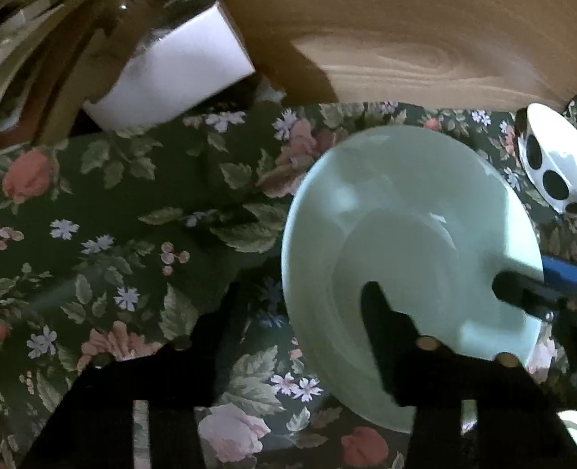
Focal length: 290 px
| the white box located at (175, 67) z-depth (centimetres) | 8.5 |
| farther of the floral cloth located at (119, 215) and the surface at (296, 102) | surface at (296, 102) |
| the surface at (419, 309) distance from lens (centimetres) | 13.9 |
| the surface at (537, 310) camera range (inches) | 4.0 |
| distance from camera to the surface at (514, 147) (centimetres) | 21.4 |
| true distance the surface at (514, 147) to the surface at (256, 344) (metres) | 0.297 |
